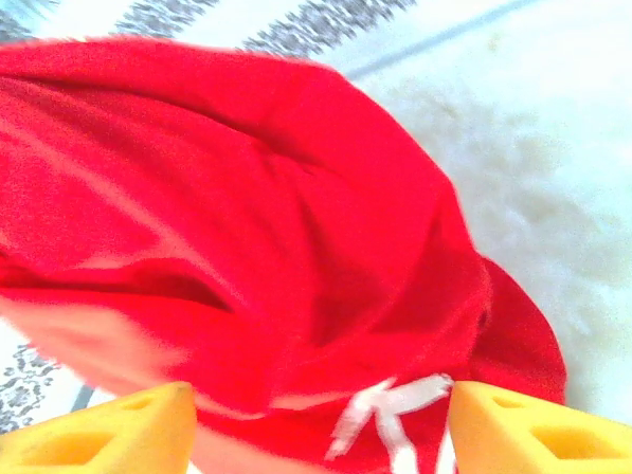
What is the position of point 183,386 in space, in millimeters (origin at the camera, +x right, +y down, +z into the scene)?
(-27, 31, 86)

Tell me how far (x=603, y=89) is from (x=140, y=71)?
1.139 feet

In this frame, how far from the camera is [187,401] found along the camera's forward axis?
0.09 meters

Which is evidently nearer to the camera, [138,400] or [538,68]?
[138,400]

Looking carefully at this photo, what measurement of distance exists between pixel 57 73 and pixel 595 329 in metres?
0.31

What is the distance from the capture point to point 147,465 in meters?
0.07

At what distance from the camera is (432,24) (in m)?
0.52

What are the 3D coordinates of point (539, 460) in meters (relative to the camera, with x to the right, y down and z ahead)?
(0.033, 0.033, 0.059)

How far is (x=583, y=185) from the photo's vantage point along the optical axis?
0.30 metres

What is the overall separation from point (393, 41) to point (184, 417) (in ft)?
1.89

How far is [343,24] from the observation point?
56.1 cm

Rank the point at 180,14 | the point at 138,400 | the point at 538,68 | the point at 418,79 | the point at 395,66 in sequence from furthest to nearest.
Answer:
the point at 180,14
the point at 395,66
the point at 418,79
the point at 538,68
the point at 138,400

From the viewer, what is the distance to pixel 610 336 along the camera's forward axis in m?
0.24

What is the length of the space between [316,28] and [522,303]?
474mm

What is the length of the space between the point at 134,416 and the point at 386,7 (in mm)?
563

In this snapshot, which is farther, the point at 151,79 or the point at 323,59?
the point at 323,59

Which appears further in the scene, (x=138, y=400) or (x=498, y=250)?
(x=498, y=250)

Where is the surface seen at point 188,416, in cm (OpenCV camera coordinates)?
(-2.8, 3.9, 8.9)

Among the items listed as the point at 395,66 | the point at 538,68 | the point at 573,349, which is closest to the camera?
the point at 573,349

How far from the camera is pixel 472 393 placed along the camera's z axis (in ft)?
0.27

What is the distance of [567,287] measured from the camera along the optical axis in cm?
27.4

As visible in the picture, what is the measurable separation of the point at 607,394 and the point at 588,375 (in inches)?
0.53

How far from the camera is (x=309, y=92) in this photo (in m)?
0.17
